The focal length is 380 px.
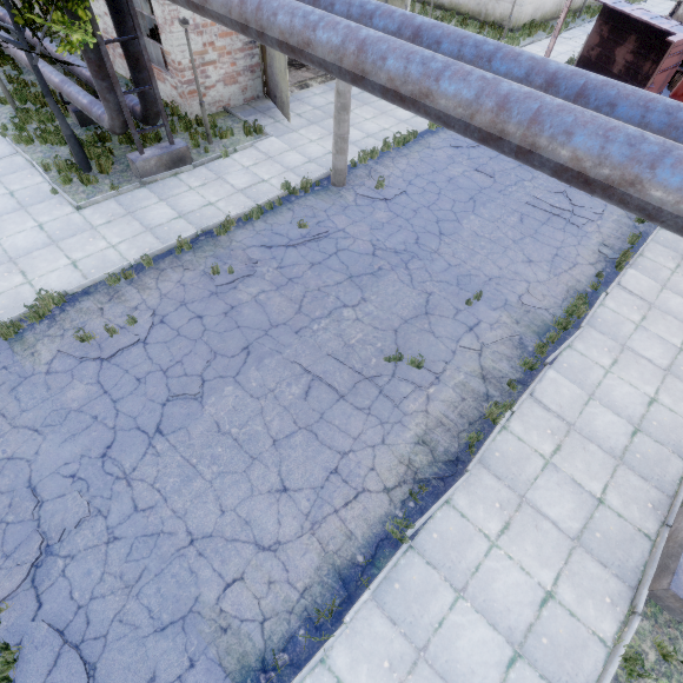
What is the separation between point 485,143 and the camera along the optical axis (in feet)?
13.1

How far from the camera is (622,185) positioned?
3.27 m

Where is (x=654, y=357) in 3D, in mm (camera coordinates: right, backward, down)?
(7345, -8669, 387)

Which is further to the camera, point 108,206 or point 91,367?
point 108,206

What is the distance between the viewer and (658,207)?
10.4 feet

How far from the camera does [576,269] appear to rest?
10532 millimetres

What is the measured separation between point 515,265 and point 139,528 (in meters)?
10.5

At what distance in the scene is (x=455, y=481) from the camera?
6672mm

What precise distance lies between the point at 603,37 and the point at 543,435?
2185cm

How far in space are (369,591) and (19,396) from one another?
24.0ft

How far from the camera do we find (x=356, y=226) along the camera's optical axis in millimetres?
11156

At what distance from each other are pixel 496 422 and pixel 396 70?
19.8ft

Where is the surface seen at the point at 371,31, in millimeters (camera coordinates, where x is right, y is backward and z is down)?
(351, -4465, -3553)

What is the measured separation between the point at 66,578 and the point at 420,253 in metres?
10.0

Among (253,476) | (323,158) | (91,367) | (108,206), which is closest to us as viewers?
(253,476)

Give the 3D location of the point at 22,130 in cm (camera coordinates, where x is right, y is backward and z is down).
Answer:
(-1015, -1254, -672)

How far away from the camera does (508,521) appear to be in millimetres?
6288

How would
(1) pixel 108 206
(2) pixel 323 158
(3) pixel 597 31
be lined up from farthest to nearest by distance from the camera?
(3) pixel 597 31 > (2) pixel 323 158 > (1) pixel 108 206

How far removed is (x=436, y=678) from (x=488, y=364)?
5660 mm

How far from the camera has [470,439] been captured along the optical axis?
23.4ft

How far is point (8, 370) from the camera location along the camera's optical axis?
25.0ft

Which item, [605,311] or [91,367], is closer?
[91,367]

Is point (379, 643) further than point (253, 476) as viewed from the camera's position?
No
